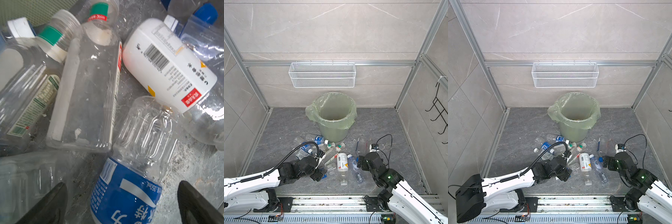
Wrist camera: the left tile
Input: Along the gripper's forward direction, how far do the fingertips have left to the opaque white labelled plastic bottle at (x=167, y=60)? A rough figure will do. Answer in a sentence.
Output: The along-axis distance from the fingertips to the opaque white labelled plastic bottle at (x=167, y=60) works out to 9 centimeters.
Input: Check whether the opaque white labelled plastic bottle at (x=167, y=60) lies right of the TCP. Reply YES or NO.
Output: YES
